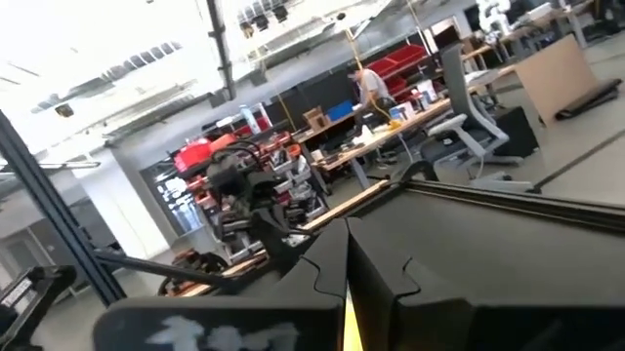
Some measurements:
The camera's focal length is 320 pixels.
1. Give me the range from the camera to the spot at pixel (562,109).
The spot at pixel (562,109) sits about 2.910 meters away.
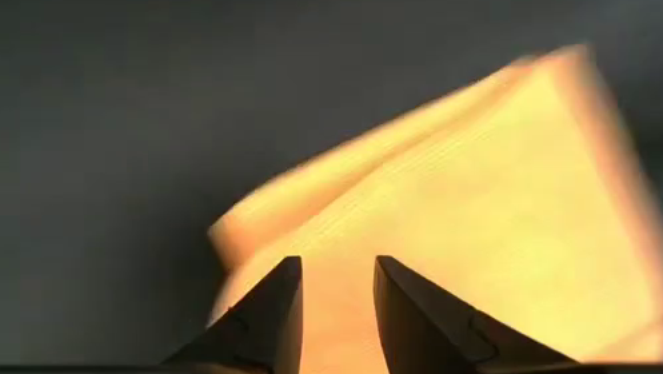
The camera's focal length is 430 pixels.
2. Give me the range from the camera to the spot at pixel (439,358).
The spot at pixel (439,358) sits about 0.069 meters away.
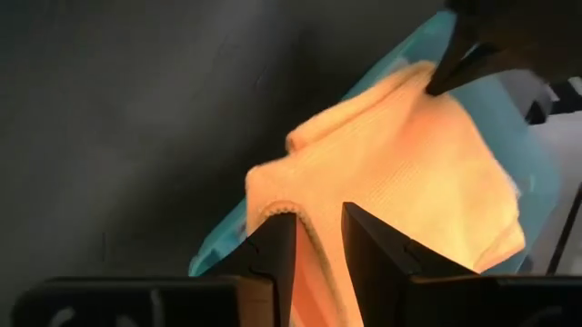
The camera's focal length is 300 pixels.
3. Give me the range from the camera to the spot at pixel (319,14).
The spot at pixel (319,14) sits about 0.249 meters away.
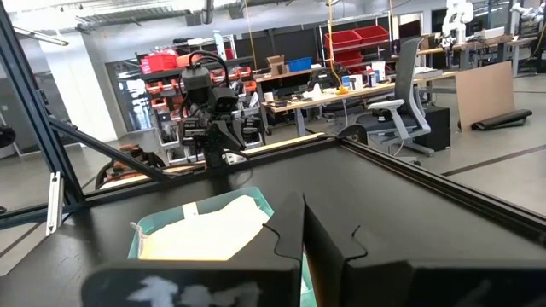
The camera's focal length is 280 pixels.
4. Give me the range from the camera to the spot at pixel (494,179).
The spot at pixel (494,179) sits about 2.049 meters away.
